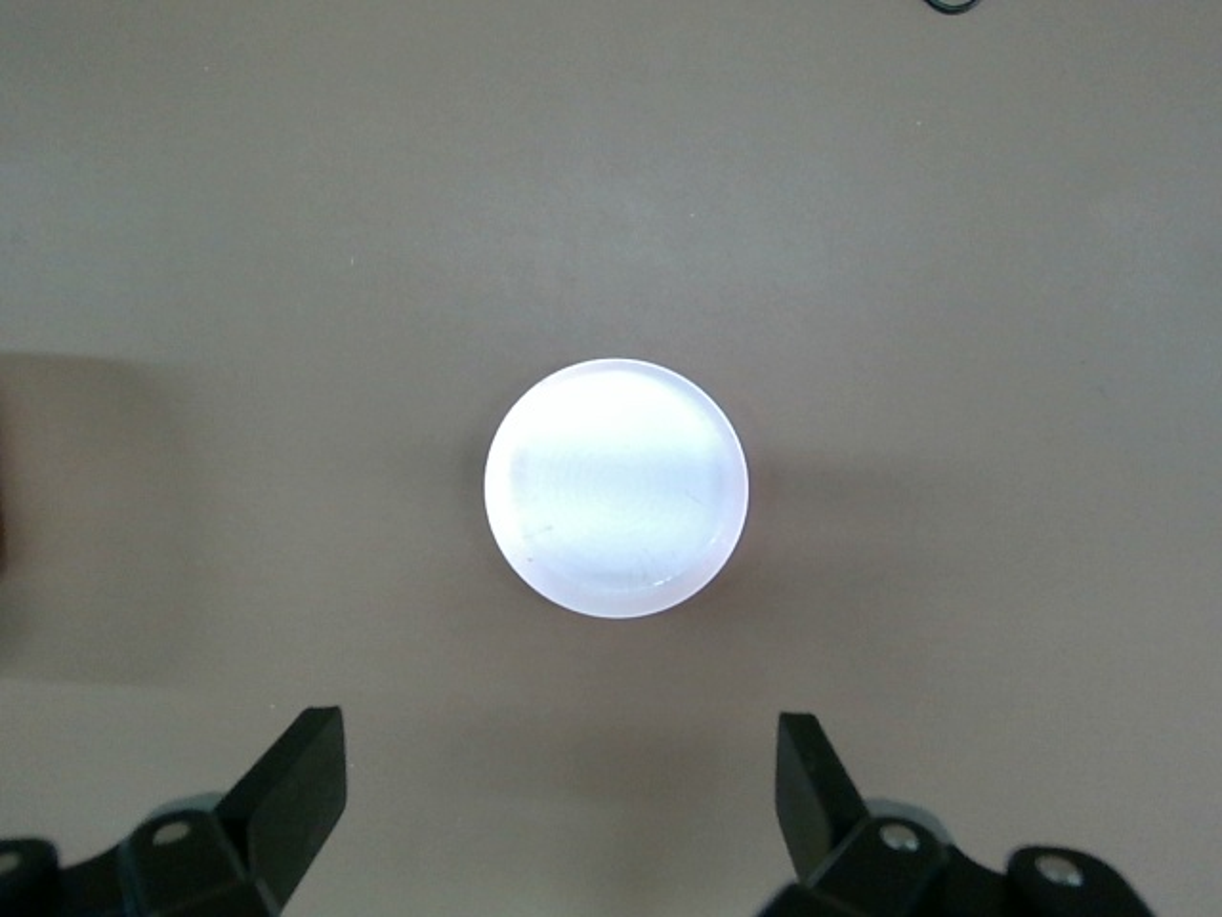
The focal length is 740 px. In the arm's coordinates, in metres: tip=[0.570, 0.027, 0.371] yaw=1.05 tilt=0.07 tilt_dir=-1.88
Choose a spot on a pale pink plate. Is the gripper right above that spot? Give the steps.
Pale pink plate: at (615, 486)
Where the gripper would land: (628, 477)
Offset right in the picture ≈ -0.009 m
Offset up in the picture ≈ -0.006 m
Picture right, in the arm's axes = (cos(yaw), sin(yaw)) = (cos(1.05), sin(1.05)) = (0.498, 0.867)
Picture up, in the arm's axes = (-sin(yaw), cos(yaw)) = (-0.867, 0.498)
Move = offset right × picture right + offset up × picture up = -0.009 × (0.498, 0.867) + (-0.006) × (-0.867, 0.498) = (0.001, -0.011) m
New position = tip + move = (0.570, 0.027) + (0.001, -0.011) = (0.571, 0.016) m
Distance to move = √(0.001² + (-0.011)²) = 0.011 m
Lined up (within 0.02 m)? 0.011 < 0.02, so yes
